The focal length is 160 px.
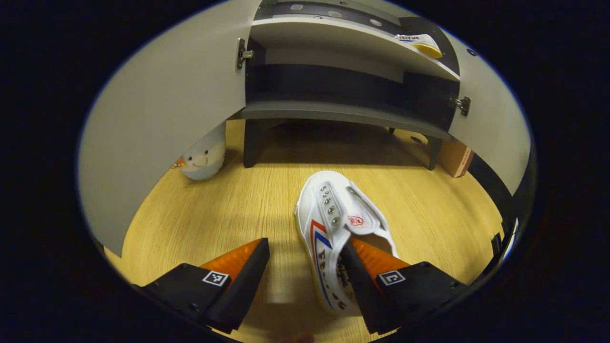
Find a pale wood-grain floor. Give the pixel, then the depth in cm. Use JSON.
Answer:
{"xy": [228, 209], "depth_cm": 22.9}

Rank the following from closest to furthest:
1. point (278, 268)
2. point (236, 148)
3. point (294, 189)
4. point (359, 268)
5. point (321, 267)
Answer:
point (359, 268), point (321, 267), point (278, 268), point (294, 189), point (236, 148)

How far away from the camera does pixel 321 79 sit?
1.386 feet

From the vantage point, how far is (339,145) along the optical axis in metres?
0.41

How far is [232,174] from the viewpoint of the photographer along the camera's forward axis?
296 millimetres

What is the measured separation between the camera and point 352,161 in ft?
1.16

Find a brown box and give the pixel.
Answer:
(455, 157)

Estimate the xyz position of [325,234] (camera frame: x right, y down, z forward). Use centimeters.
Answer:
(2.0, 6.4, 13.1)

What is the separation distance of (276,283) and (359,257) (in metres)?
0.12

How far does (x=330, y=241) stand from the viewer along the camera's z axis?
123 millimetres

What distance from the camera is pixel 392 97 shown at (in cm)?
45.3

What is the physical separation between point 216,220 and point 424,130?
481mm

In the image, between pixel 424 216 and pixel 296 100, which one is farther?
pixel 296 100

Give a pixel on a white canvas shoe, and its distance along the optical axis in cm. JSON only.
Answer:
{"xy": [341, 233], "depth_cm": 12.3}

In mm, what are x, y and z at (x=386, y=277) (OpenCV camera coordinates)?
(50, 71, 61)

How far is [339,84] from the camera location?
0.43 m

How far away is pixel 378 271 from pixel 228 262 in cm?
11.2

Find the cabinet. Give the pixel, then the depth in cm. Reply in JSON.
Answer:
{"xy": [333, 112], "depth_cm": 26.5}

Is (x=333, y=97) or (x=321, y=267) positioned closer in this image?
(x=321, y=267)

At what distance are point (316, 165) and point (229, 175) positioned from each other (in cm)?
19.1

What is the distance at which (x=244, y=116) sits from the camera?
0.26 m
